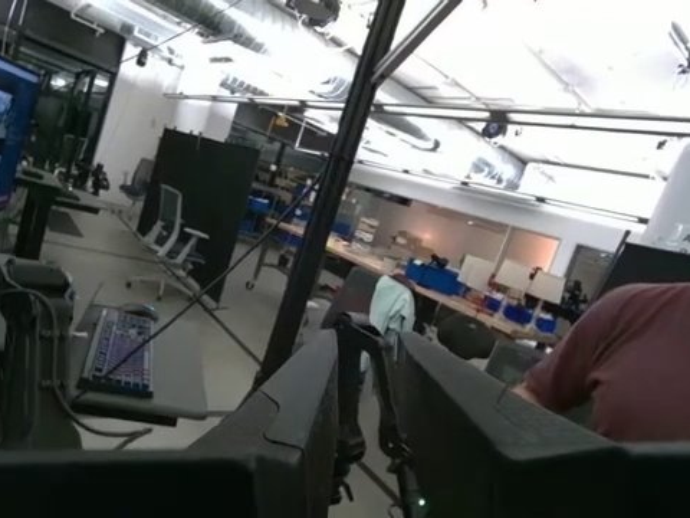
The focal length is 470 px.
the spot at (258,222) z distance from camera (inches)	201
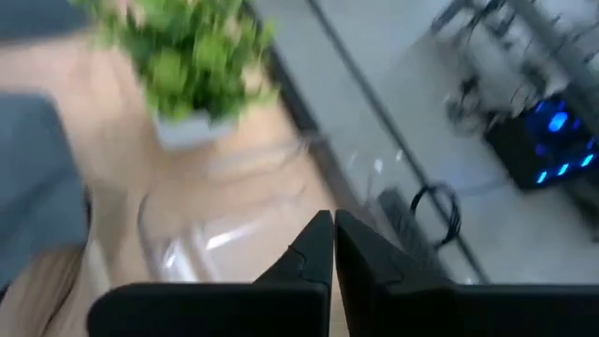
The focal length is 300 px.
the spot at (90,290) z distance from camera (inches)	9
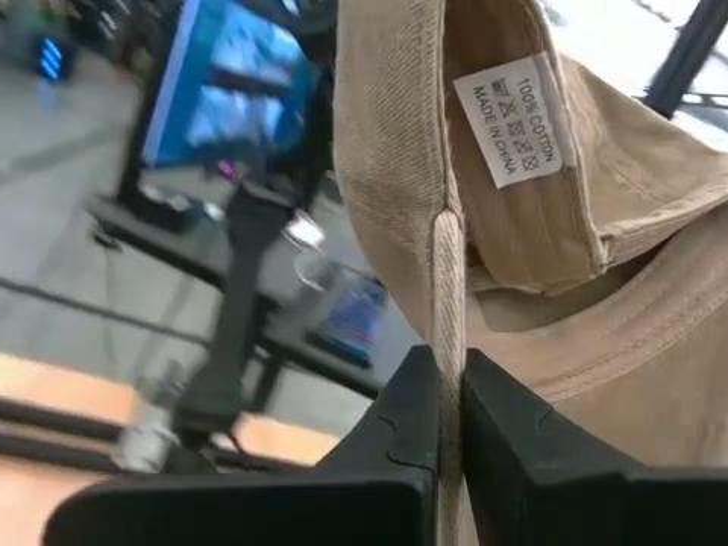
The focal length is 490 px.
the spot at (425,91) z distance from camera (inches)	4
